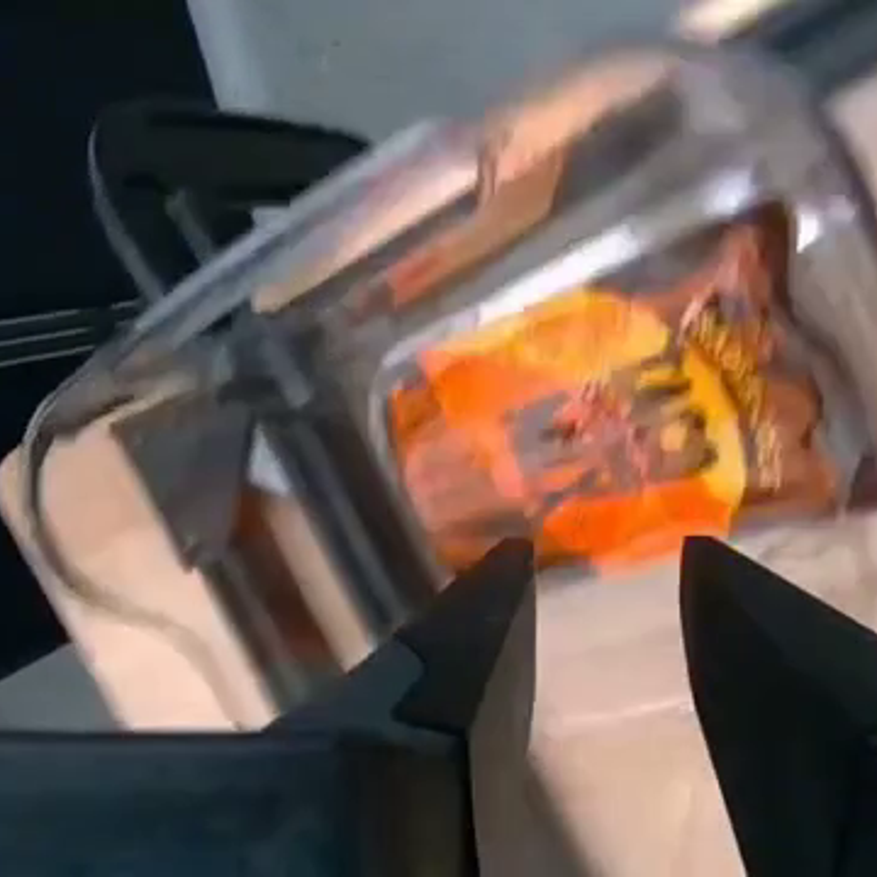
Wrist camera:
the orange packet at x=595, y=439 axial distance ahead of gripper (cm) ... 9.6
